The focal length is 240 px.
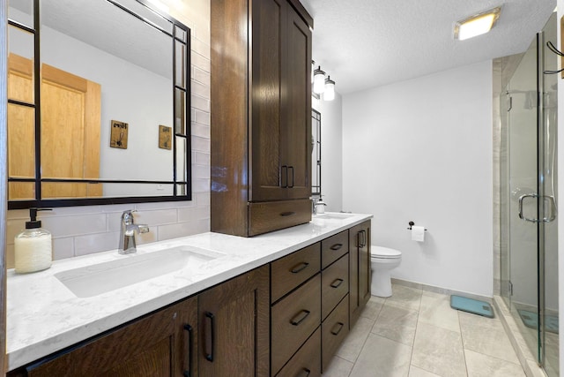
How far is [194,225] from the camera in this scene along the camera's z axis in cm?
134

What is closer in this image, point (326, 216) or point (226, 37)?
point (226, 37)

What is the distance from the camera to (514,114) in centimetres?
205

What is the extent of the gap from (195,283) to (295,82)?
4.72ft

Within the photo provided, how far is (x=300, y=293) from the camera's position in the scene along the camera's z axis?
3.75 ft

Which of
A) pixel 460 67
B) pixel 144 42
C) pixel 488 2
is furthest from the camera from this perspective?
pixel 460 67

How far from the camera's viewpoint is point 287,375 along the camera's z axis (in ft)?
3.46

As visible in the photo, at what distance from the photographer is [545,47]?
60.4 inches

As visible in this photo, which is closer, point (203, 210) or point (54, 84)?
point (54, 84)

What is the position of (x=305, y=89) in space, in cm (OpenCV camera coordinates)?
(17, -74, 177)

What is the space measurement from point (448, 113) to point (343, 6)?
67.5 inches

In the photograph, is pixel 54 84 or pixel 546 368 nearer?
pixel 54 84

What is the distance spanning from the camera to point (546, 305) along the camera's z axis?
1.52m

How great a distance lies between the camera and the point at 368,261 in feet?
7.17

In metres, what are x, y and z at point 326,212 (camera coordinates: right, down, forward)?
(0.52, 0.28, 2.77)

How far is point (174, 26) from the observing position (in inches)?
48.9

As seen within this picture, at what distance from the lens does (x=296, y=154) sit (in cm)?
165

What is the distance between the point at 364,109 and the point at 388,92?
33cm

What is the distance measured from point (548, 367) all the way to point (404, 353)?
75 cm

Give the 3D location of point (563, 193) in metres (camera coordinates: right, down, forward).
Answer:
(1.17, 0.02, 0.99)

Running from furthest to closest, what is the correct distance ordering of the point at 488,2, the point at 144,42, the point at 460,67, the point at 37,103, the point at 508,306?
1. the point at 460,67
2. the point at 508,306
3. the point at 488,2
4. the point at 144,42
5. the point at 37,103

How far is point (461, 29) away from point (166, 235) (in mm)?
2639

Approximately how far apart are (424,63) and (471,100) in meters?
0.63
